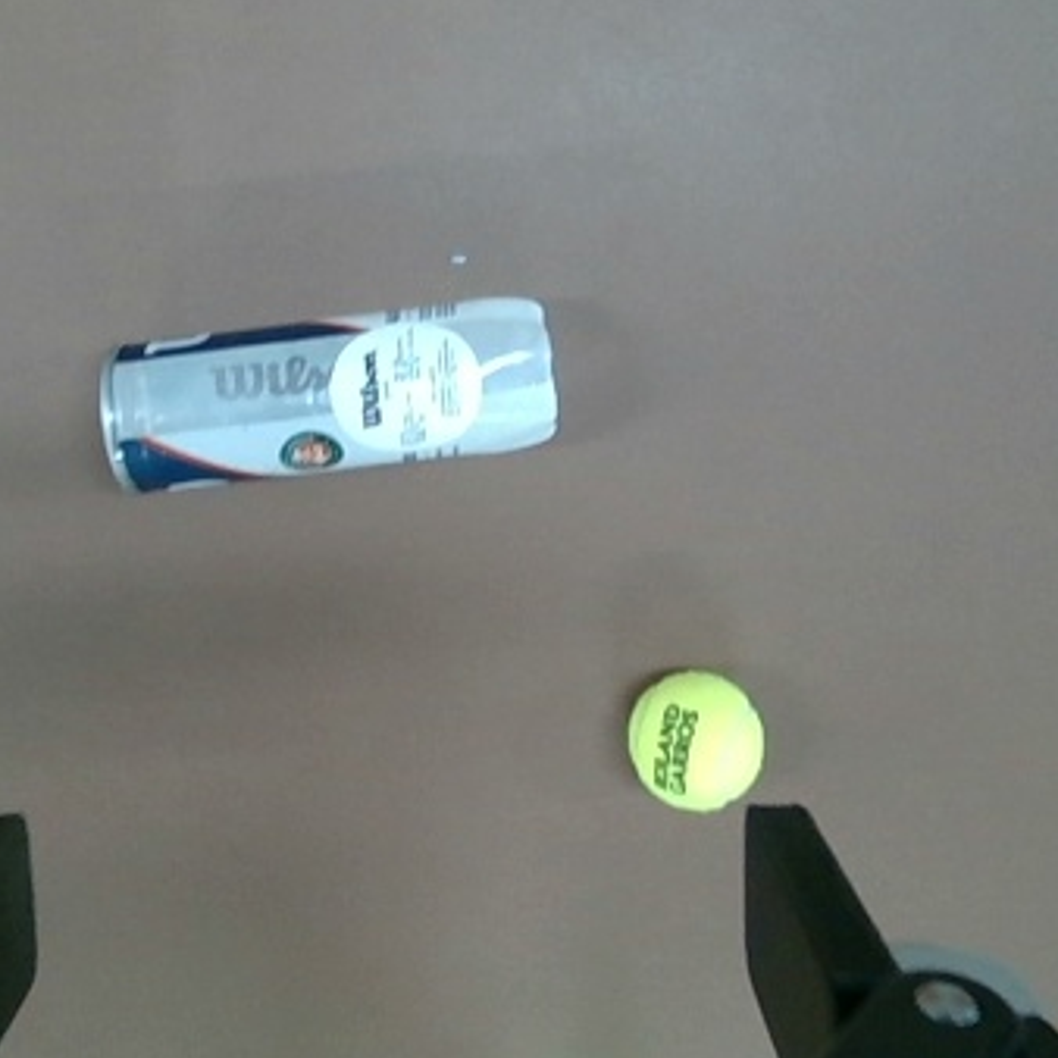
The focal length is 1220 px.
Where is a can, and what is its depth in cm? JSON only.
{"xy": [446, 380], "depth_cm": 56.3}
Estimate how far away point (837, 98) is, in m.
0.61
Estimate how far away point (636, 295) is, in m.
0.63
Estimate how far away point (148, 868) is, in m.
0.67
